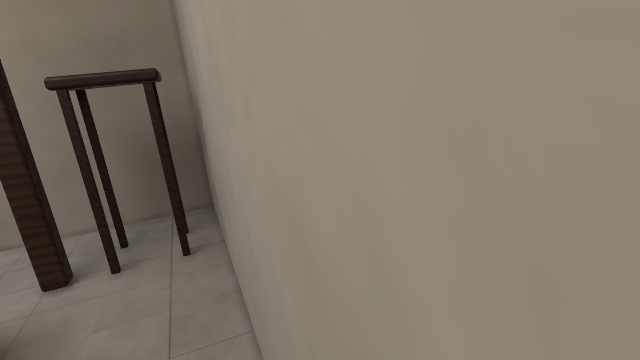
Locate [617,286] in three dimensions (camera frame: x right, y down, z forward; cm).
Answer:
(7.6, 2.7, 9.1)

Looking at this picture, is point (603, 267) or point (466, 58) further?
point (466, 58)

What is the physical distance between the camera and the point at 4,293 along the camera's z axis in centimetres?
180.7

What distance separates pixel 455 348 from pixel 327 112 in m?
0.160

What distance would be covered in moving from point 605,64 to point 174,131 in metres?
2.734

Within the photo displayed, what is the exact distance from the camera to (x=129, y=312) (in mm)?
1536

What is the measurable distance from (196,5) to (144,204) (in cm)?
200.4

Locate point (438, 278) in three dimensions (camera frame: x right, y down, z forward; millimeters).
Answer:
(54, 45, 163)

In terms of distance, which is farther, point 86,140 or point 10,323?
point 86,140

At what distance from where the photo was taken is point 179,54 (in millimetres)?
2461

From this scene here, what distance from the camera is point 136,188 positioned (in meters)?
2.554

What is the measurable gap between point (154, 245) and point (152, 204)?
533mm

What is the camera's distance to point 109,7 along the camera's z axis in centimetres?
225.8

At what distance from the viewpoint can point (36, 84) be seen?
221.1cm

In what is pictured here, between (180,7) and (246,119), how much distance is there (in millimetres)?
1434

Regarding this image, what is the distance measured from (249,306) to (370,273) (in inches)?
47.20

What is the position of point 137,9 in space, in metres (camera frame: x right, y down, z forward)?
(-1.185, -1.107, 2.314)

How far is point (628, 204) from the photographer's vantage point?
0.085 m

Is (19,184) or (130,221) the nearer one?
(19,184)

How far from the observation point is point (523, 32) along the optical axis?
0.331 feet

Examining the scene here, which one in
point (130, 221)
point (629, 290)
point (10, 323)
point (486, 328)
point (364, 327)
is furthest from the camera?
point (130, 221)

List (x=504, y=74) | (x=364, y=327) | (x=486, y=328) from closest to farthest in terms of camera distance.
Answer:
(x=504, y=74)
(x=486, y=328)
(x=364, y=327)

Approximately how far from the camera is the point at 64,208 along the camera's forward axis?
2.418 meters
